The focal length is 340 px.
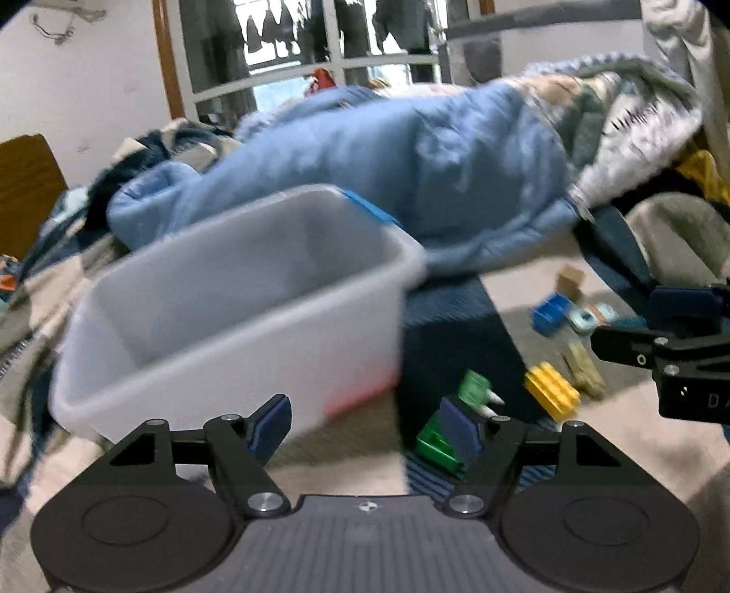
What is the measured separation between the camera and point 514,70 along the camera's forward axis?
0.790 metres

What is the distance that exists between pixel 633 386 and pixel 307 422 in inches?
11.96

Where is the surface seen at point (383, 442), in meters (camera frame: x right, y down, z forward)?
(0.015, 0.093, 0.258)

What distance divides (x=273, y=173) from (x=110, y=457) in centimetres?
31.7

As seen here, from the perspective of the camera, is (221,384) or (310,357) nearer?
(221,384)

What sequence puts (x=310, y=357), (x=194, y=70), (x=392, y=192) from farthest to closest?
(x=194, y=70), (x=392, y=192), (x=310, y=357)

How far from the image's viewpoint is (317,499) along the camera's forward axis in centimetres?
6.3

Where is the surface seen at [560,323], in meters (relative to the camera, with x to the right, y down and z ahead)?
(0.215, -0.001, 0.333)

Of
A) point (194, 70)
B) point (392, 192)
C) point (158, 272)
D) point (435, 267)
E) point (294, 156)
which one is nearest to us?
point (158, 272)

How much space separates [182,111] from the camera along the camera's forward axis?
1707mm

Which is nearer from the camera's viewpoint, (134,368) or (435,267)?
(134,368)

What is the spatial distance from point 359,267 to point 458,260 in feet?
0.497

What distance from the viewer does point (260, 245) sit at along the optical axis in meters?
0.321

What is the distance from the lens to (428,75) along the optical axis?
7.591ft

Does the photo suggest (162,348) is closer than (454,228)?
Yes

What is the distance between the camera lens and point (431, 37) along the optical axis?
2009mm

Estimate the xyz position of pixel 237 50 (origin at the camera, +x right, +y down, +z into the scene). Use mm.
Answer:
(-1043, -2234, 1961)

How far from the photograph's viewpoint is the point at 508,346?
0.322 meters

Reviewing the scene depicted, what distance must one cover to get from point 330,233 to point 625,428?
33.4 cm

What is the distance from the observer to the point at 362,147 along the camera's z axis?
1.038 feet

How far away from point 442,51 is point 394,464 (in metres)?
1.629

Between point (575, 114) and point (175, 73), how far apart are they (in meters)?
2.374

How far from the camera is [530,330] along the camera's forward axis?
0.334 metres
